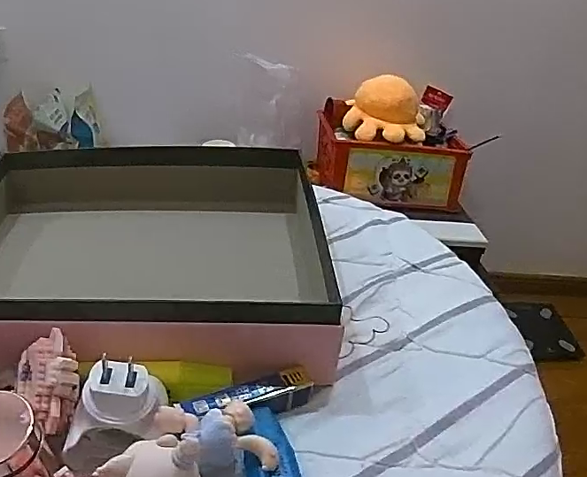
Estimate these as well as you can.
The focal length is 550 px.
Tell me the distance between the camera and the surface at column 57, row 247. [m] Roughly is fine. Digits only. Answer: 0.43
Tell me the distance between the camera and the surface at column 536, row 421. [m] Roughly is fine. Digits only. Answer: 0.31
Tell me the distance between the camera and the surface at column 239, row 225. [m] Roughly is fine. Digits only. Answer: 0.48
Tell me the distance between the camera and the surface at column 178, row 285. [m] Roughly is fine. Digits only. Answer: 0.40
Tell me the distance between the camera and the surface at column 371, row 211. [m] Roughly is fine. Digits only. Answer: 0.53
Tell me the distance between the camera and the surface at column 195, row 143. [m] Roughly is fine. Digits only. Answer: 1.36
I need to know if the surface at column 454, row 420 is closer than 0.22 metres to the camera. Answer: No
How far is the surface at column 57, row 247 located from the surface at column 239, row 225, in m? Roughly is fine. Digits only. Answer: 0.16
